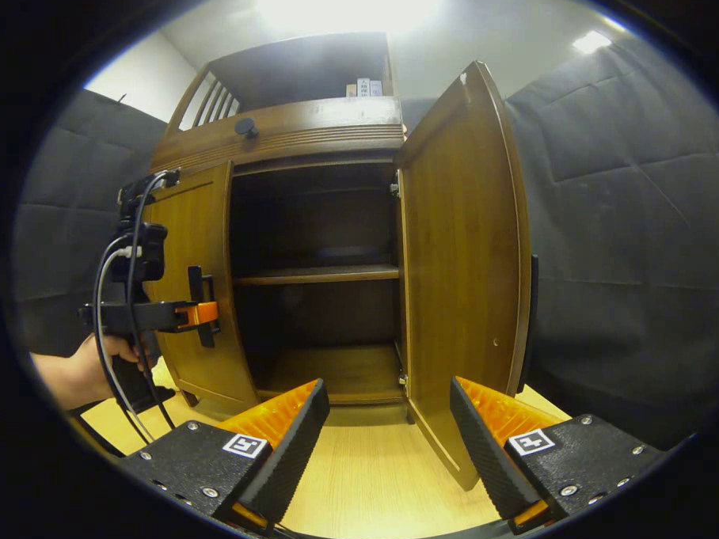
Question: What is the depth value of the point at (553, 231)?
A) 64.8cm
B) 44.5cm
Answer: A

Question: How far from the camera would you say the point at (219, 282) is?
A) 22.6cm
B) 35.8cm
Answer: B

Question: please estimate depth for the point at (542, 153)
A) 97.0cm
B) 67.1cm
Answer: B

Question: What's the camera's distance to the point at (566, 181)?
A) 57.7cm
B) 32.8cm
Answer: A

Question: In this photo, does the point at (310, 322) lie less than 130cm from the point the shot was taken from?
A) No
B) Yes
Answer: B

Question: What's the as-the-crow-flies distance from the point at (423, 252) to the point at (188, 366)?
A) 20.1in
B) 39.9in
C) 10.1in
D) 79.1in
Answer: A

